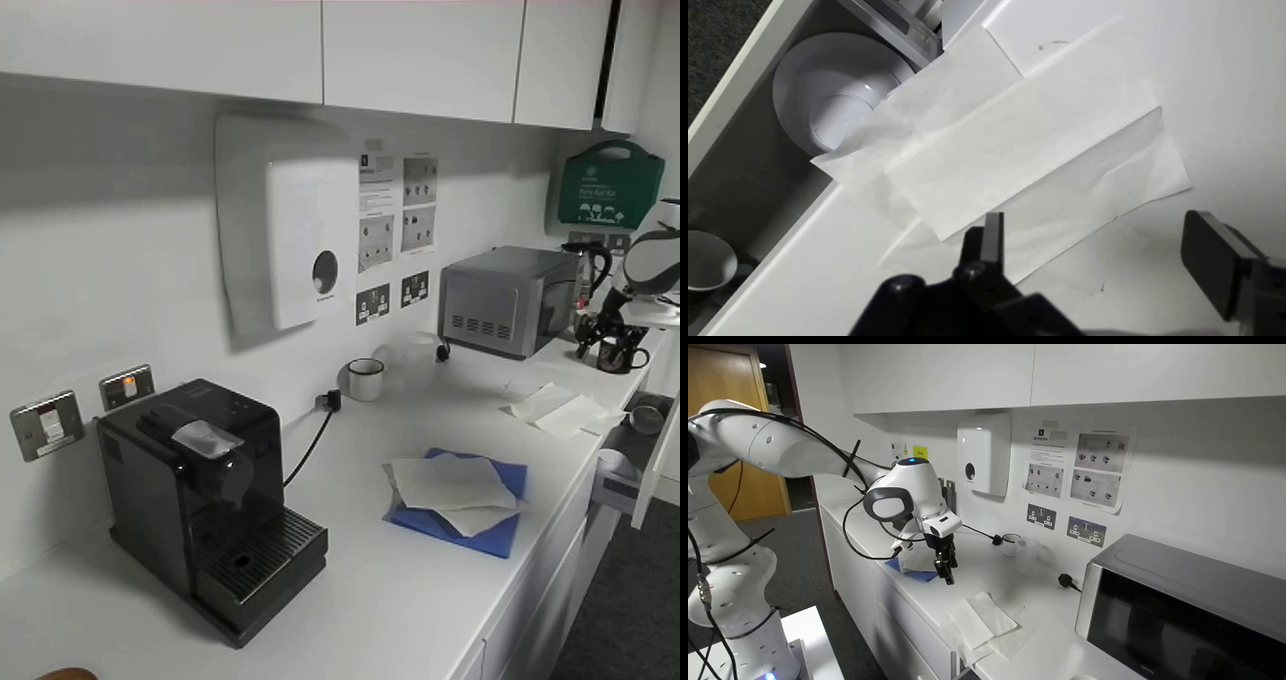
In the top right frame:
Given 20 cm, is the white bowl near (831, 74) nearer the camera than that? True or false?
false

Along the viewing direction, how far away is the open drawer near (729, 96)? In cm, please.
about 35.8 cm

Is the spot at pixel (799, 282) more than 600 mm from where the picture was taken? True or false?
false

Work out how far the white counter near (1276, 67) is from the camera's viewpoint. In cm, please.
about 31.5 cm

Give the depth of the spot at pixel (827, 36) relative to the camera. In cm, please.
about 46.0 cm

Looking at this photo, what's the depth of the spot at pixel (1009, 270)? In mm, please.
about 398 mm

